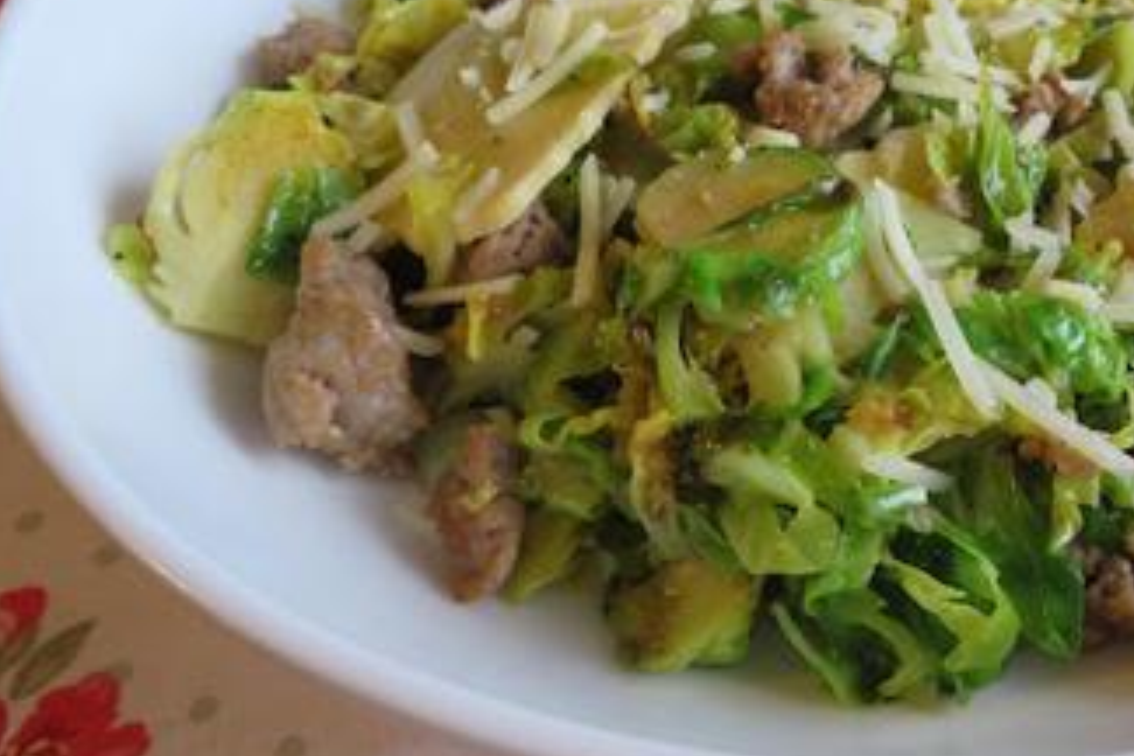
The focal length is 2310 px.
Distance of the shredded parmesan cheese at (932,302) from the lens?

That's 25.4 centimeters.

